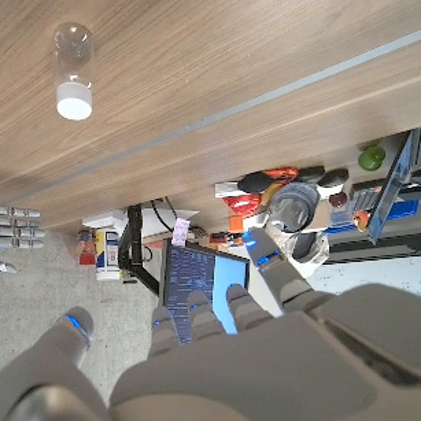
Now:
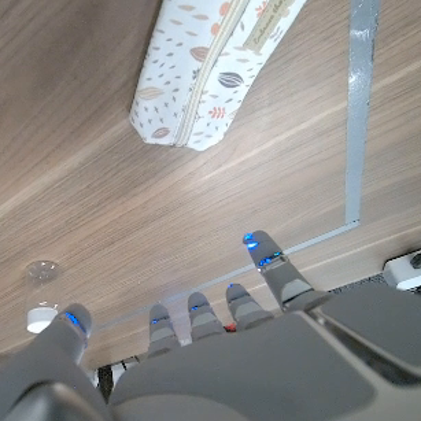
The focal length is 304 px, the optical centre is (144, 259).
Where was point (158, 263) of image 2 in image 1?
[214, 49]
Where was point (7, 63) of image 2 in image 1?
out of view
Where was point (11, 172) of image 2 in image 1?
out of view
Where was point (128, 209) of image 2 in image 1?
out of view
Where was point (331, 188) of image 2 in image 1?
out of view
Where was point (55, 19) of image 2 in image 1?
out of view
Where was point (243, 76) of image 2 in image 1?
out of view
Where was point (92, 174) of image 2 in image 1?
out of view
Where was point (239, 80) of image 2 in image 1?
out of view
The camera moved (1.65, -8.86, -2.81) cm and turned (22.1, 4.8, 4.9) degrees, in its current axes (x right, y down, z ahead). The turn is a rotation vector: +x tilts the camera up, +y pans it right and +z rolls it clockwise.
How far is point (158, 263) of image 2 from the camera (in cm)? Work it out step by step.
Same point in image 1: (214, 49)
Lens distortion: small, but non-square pixels can throw off triangulation
Depth by eye ≈ 46.7 cm
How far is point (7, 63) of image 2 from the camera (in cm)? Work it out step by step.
Same point in image 1: out of view, so can't triangulate
Depth by eye ≈ 20.7 cm
